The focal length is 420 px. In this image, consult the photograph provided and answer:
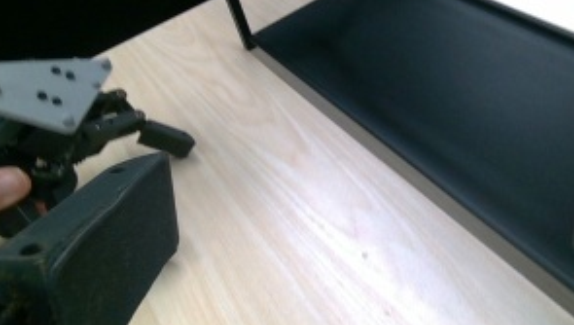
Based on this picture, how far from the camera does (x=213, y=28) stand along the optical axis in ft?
1.48

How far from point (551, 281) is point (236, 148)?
224mm

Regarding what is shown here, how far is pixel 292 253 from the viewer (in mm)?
261

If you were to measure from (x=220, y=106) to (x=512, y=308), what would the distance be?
26.2 centimetres

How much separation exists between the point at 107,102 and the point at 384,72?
0.20m

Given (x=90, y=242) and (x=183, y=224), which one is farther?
(x=183, y=224)

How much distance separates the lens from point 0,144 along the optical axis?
0.816 feet

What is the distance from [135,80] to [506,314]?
1.196ft

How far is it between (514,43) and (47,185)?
0.34 meters

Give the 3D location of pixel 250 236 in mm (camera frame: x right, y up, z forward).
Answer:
(-22, -47, 277)

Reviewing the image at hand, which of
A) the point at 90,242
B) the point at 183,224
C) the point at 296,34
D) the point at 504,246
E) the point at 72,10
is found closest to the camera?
the point at 90,242

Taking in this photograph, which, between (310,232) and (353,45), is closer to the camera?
(310,232)

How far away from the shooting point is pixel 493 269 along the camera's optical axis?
0.22 meters

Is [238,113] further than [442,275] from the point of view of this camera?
Yes

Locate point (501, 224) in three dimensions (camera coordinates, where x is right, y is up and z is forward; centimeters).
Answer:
(12.1, -3.5, 22.9)

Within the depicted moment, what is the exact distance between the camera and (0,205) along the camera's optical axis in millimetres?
242

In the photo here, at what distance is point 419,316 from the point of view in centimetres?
22.0

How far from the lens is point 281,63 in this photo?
36.6 centimetres

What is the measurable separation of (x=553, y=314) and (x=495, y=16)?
0.26 meters

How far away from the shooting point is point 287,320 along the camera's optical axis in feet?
0.78

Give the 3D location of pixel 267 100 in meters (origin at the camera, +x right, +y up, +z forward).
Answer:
(-0.015, 0.052, 0.356)

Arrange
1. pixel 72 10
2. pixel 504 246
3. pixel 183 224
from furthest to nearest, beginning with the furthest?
pixel 72 10
pixel 183 224
pixel 504 246

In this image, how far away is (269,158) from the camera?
313 millimetres
